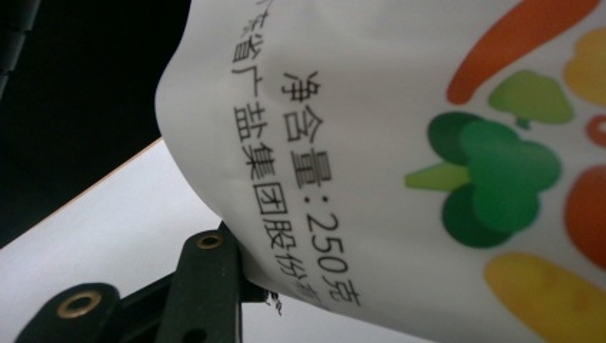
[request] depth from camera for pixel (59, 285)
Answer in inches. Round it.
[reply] Looks like 10 in.
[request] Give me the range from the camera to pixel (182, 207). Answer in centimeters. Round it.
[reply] 28 cm.
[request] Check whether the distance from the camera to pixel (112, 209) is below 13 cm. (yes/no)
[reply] no
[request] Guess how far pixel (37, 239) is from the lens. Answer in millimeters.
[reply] The depth is 304 mm.
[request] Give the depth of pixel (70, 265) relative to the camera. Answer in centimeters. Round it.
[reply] It's roughly 26 cm from the lens.
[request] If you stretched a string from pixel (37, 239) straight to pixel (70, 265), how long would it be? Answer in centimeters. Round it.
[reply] I get 8 cm.
